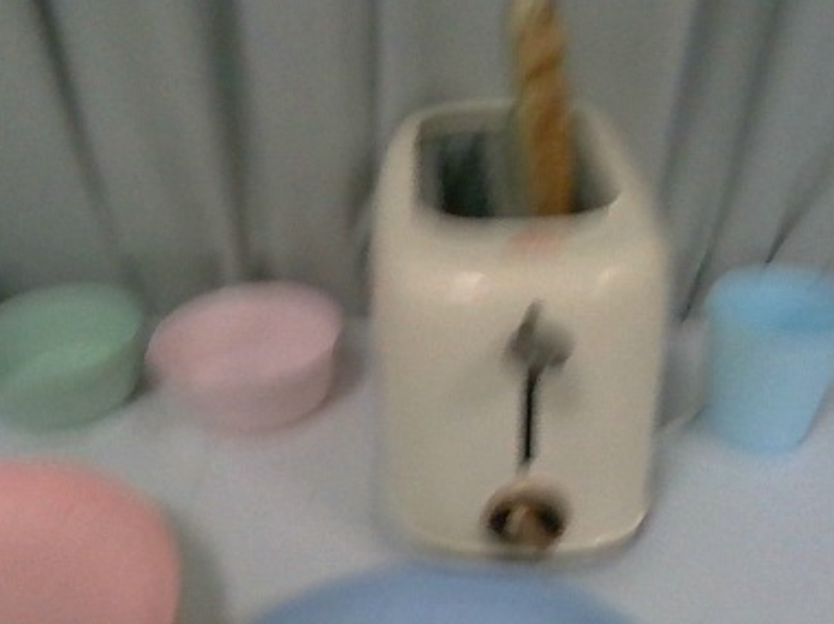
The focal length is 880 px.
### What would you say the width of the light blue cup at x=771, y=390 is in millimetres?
69

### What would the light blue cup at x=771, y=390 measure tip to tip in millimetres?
103

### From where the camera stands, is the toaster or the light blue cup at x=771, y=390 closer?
toaster

